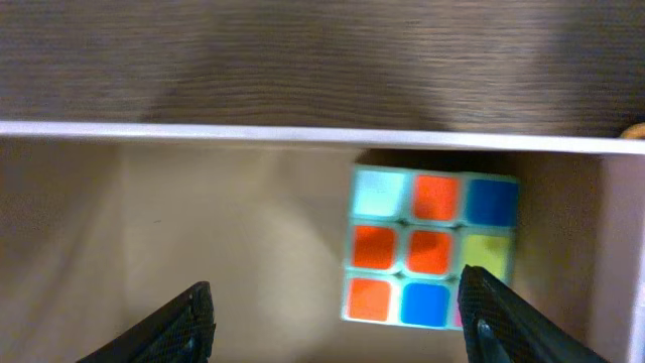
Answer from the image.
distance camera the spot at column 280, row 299 About 17.9 cm from the camera.
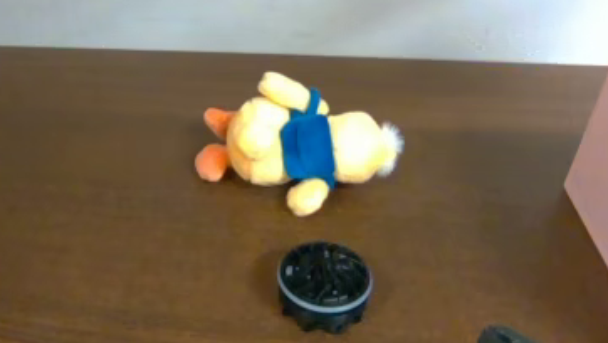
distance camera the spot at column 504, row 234 About 38.1 cm from the camera.
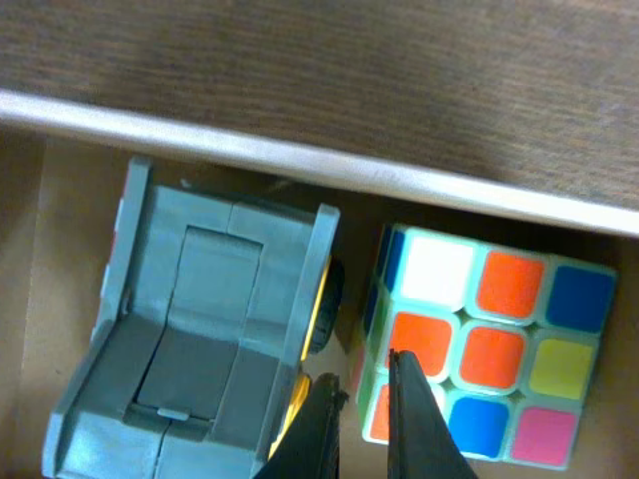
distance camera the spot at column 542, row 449 About 11.1 cm from the camera.
